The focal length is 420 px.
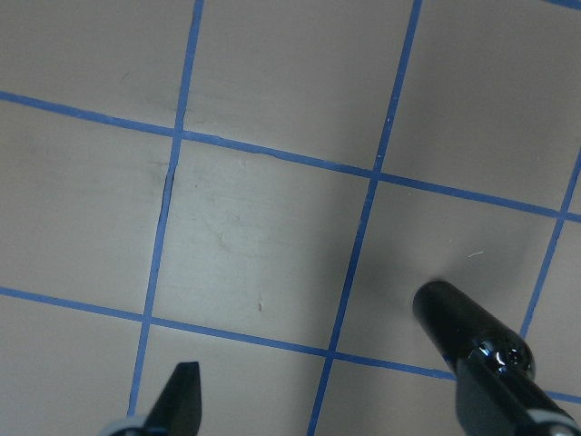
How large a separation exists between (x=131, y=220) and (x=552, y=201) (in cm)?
52.1

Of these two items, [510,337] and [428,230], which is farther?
[428,230]

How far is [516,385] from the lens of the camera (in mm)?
346

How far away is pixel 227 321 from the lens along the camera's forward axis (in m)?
0.539

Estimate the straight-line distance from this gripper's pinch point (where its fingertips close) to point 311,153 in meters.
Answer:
0.370

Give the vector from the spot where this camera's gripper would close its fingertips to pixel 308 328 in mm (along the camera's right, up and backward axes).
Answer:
(6, -85, -383)

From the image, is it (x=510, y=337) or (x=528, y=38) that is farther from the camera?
(x=528, y=38)

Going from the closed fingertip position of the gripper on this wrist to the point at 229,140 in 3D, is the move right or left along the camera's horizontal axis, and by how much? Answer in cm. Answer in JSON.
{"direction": "left", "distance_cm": 9.0}

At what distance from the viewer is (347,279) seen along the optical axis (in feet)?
1.749

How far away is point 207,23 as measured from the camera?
1.561 feet

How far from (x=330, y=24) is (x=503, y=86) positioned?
21.6 cm

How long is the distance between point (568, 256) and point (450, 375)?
216mm

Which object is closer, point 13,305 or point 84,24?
point 84,24

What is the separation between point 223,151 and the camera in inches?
19.75

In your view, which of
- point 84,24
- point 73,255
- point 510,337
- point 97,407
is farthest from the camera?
point 97,407

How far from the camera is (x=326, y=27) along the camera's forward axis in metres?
0.480

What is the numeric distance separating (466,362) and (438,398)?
1.607 feet

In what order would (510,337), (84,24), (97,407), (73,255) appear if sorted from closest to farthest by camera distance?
(510,337)
(84,24)
(73,255)
(97,407)

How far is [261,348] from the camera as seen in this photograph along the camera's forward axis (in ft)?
1.793

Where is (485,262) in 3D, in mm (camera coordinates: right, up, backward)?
(242, -57, -533)

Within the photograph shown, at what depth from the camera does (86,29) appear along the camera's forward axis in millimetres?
474

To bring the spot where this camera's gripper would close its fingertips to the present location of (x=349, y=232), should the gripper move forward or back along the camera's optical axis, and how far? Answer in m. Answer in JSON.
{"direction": "forward", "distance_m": 0.362}

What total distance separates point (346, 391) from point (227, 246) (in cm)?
25.2

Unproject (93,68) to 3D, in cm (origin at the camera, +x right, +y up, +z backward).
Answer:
(-23.1, 17.1, -48.2)

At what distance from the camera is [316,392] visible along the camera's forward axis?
0.559m

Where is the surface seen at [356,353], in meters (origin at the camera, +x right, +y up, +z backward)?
(0.081, -0.179, -0.551)

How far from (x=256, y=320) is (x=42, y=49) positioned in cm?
40.7
